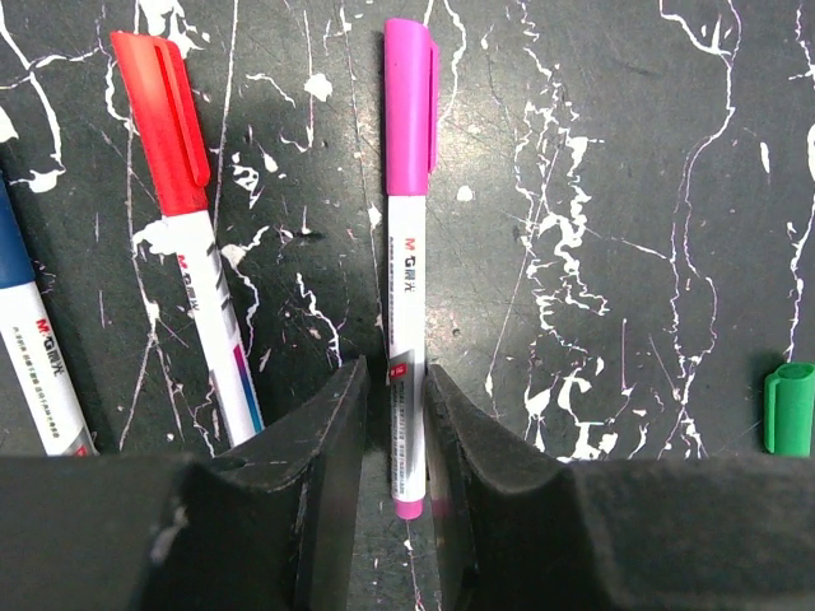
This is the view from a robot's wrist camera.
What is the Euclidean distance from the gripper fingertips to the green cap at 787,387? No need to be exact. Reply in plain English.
Distance from the fingertips to the green cap at 787,387: 0.14 meters.
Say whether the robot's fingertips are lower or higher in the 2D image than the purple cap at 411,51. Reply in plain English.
The robot's fingertips are lower in the 2D image.
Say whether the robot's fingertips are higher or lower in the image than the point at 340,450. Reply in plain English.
The robot's fingertips are higher in the image.
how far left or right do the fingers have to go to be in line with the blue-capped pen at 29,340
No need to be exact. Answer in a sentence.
The lateral offset of the blue-capped pen at 29,340 from the gripper fingertips is 0.09 meters to the left.
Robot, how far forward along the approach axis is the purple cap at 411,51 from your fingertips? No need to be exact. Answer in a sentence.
The approach depth from the fingertips to the purple cap at 411,51 is about 0.04 meters.
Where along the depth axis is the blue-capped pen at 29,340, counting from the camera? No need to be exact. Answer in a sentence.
Looking through the camera, the blue-capped pen at 29,340 is about 0.12 meters away.
